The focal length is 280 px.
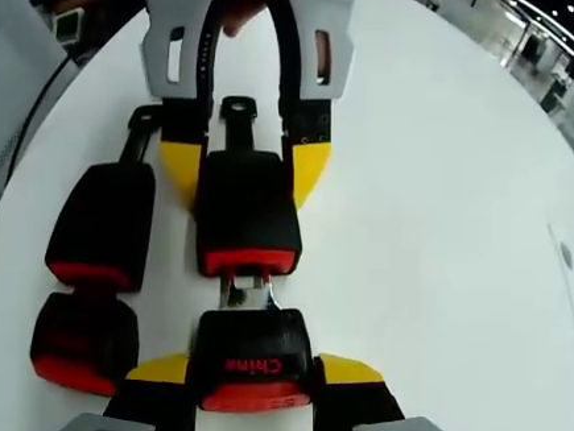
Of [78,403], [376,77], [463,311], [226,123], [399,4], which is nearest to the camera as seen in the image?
[78,403]

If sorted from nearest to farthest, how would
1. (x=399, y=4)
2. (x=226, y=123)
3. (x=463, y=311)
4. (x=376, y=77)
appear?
(x=463, y=311) → (x=226, y=123) → (x=376, y=77) → (x=399, y=4)

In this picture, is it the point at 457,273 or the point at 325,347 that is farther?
the point at 457,273

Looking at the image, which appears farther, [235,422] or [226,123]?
[226,123]

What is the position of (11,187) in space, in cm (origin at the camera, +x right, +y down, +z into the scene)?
(-22.4, -2.5, 14.6)

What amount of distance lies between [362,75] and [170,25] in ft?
0.916

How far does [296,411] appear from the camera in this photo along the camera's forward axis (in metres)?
0.120

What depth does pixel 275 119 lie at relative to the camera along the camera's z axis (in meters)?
0.231

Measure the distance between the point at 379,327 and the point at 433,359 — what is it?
0.049 meters

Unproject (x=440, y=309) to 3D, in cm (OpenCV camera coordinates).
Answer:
(10.9, 6.3, 16.7)

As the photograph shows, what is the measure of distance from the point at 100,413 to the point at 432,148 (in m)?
0.345

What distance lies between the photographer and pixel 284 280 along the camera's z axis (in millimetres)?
158

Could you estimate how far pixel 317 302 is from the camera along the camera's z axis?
15.5 cm

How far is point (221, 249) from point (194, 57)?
0.301ft

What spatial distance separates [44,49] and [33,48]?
1.5cm

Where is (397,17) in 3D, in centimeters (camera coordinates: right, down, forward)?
(33.8, -55.3, 60.6)

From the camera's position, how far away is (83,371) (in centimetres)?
8.3

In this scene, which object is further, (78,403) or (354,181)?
(354,181)

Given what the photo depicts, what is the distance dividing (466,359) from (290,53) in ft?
0.724

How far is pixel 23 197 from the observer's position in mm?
146

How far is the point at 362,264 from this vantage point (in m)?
0.174

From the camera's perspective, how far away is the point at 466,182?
247mm

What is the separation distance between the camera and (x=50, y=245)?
0.342ft
